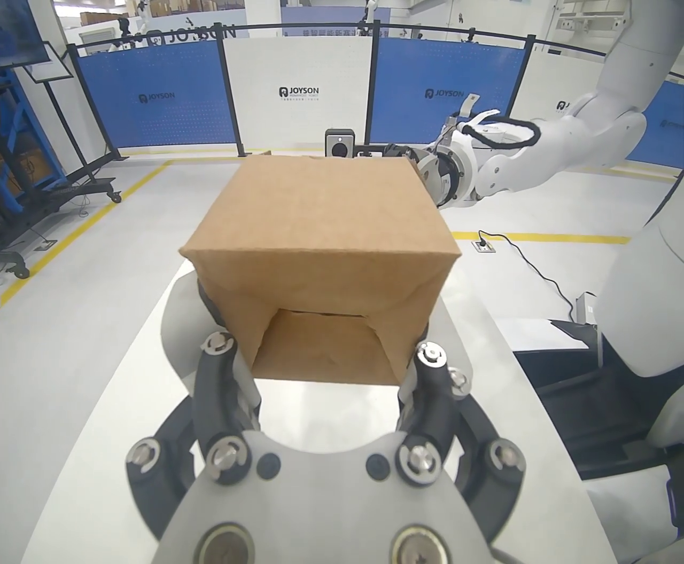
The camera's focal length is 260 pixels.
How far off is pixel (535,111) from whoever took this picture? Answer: That's 2.648 meters.
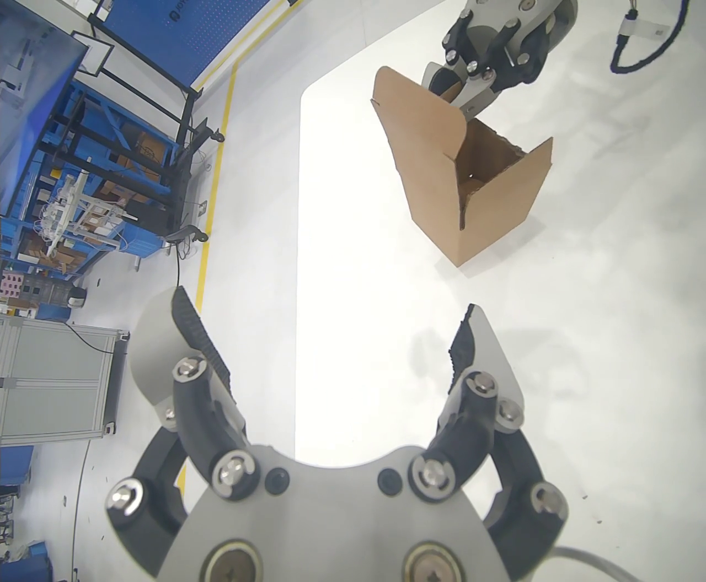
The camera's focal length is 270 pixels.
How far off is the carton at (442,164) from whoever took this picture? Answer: That's 0.148 meters.
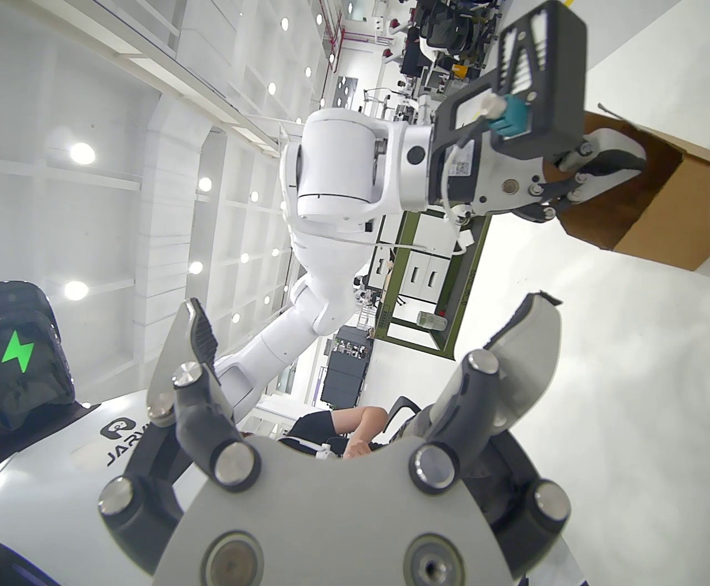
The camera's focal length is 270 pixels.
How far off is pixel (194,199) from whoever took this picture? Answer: That's 4.110 meters.
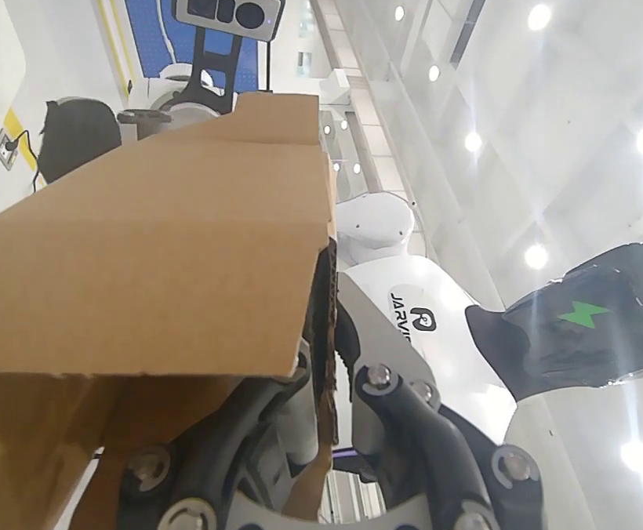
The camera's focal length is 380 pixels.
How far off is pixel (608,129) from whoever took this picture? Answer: That's 3.573 meters.
